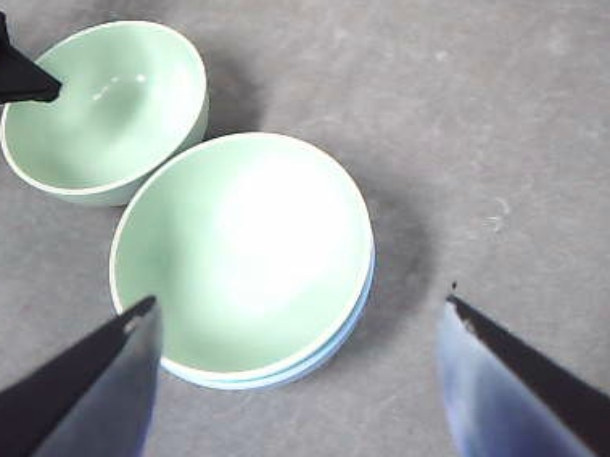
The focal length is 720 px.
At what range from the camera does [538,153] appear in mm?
435

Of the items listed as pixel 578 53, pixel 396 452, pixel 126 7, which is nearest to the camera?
pixel 396 452

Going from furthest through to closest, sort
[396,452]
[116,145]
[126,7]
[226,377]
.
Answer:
1. [126,7]
2. [116,145]
3. [396,452]
4. [226,377]

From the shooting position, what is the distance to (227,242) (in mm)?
431

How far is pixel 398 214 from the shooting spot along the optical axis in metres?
0.437

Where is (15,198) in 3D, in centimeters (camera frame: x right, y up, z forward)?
(-19.9, 2.1, 50.0)

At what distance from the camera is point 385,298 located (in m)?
0.415

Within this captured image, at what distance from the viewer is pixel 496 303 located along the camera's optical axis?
1.313ft

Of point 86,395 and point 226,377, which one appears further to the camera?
point 226,377

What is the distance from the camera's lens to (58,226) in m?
0.482

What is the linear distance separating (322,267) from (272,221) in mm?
45

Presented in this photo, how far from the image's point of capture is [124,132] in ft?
1.630

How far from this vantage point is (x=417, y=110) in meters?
0.467

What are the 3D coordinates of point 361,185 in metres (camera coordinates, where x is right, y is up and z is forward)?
(0.035, 0.027, 0.451)

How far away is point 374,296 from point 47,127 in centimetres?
24.1

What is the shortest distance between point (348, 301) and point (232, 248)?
0.104 m

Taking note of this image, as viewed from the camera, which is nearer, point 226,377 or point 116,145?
point 226,377

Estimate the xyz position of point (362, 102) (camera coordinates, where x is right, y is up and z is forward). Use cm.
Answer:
(3.9, 8.4, 47.9)

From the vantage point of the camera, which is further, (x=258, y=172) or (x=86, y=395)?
(x=258, y=172)

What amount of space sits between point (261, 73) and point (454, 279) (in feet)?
0.671

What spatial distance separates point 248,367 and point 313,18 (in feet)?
0.901

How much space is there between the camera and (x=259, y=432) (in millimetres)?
396
